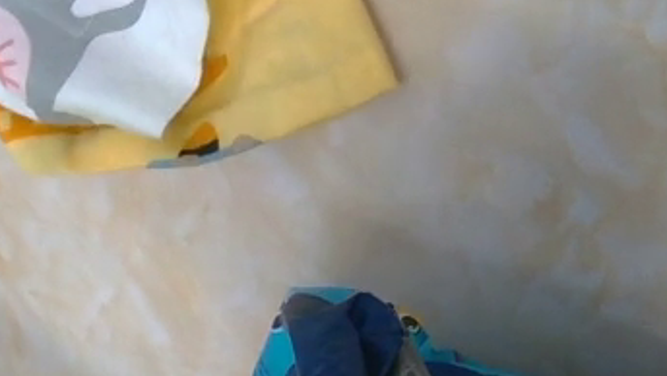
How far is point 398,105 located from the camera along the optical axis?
0.606ft

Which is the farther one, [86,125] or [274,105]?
[86,125]

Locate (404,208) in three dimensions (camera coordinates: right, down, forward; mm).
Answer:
(17, 5, 193)

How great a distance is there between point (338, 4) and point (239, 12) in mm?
23

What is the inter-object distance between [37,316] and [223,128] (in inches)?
6.10

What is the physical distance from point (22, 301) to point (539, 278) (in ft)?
0.692

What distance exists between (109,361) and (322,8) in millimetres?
167

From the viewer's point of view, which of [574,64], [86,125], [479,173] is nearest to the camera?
[574,64]

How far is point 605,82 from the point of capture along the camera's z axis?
15.4 cm

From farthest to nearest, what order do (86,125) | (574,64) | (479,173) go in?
(86,125), (479,173), (574,64)

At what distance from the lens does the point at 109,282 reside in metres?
0.275

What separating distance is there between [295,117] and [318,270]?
0.156 ft

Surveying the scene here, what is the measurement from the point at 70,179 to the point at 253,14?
0.112 meters

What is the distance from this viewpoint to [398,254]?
0.199m

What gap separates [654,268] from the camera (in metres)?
0.160

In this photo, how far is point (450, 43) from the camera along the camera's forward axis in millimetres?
172

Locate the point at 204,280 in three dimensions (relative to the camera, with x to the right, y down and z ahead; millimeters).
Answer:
(-37, 27, 246)

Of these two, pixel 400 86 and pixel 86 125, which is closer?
pixel 400 86

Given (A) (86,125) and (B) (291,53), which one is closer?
(B) (291,53)

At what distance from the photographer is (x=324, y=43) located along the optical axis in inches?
7.08

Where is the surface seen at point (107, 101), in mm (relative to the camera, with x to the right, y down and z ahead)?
(-53, -20, 204)

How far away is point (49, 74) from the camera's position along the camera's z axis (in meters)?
0.210

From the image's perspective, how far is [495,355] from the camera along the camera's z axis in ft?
0.625
